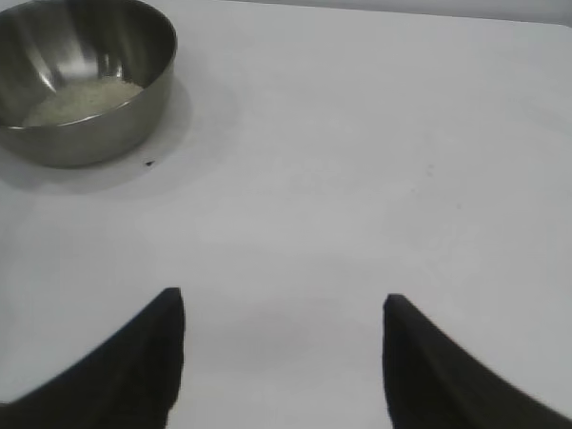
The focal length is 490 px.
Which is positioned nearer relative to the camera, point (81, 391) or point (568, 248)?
point (81, 391)

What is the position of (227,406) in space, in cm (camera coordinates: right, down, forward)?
(-3.6, 12.0, 31.1)

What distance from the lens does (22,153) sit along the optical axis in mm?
392

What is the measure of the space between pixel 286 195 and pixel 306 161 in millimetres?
42

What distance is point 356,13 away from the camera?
567 millimetres

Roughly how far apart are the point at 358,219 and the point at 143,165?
0.19 m

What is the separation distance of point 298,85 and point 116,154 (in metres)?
0.19

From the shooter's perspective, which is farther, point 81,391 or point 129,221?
point 129,221

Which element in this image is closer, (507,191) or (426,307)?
(426,307)

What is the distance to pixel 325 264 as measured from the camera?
1.196 feet

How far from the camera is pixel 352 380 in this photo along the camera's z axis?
320 millimetres

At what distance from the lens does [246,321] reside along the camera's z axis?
34.1 cm

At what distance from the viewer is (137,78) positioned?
1.541 ft

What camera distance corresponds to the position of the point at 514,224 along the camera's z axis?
38.6 cm

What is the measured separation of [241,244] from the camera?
1.229ft

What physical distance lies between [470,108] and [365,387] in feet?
0.94

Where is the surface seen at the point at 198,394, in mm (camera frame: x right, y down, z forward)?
(-55, 114, 316)

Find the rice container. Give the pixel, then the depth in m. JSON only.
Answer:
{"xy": [76, 81], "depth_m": 0.472}
